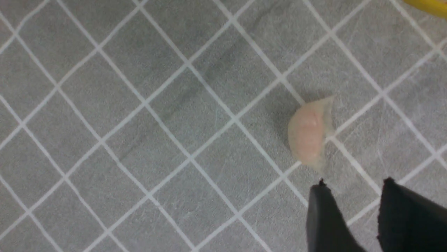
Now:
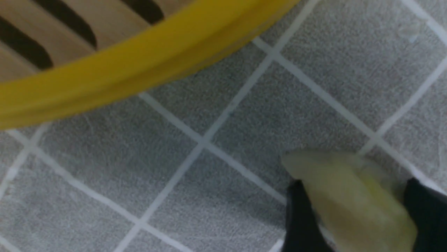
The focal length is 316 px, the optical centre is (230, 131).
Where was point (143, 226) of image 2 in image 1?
out of view
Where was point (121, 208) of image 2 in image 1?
out of view
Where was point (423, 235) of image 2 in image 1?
on the gripper
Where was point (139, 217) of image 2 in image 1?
out of view
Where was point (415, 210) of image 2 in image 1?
on the gripper
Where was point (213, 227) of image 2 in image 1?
out of view
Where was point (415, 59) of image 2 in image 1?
out of view
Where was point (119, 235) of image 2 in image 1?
out of view
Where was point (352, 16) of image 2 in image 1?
out of view
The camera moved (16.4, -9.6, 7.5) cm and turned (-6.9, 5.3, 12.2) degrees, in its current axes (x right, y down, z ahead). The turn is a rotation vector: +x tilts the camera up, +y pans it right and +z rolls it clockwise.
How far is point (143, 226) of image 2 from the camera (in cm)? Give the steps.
Match in image 1: out of view, so can't triangulate
Estimated depth ≈ 13.5 cm
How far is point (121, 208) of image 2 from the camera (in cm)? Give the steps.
Match in image 1: out of view, so can't triangulate
Estimated depth ≈ 13.3 cm
